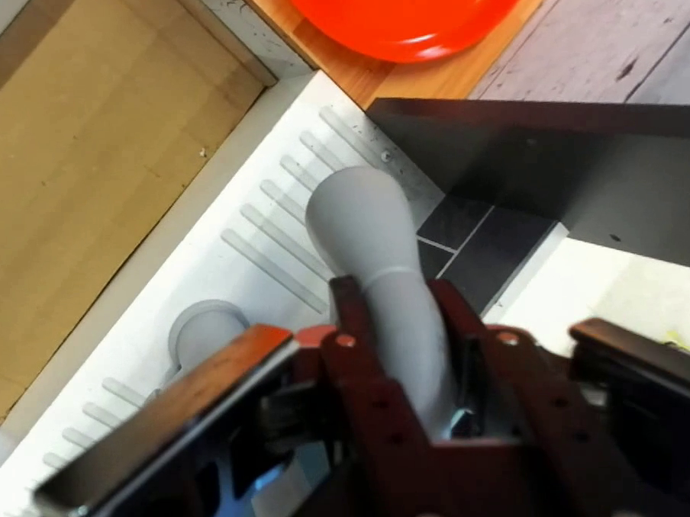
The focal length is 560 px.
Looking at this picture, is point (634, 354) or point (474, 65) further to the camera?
point (474, 65)

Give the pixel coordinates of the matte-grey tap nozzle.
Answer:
(362,217)

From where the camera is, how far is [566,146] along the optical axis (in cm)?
20.7

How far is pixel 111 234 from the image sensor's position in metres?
0.397

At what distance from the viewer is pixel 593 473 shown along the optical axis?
83 mm

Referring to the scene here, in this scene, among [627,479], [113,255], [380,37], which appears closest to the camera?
[627,479]

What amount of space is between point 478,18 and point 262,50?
0.453 feet

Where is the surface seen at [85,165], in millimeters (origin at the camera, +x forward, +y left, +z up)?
(380, 181, 66)

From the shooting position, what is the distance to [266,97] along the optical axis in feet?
1.303

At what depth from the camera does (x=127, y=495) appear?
79 mm

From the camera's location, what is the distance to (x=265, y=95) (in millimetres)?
407

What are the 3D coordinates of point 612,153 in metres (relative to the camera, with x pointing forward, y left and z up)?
(0.191, -0.088, 0.035)

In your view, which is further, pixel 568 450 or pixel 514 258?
pixel 514 258

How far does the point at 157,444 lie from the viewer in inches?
3.51

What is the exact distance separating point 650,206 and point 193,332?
22.7cm

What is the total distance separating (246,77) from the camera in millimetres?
407

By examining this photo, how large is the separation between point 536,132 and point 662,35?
0.099 meters

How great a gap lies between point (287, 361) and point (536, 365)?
0.164 feet
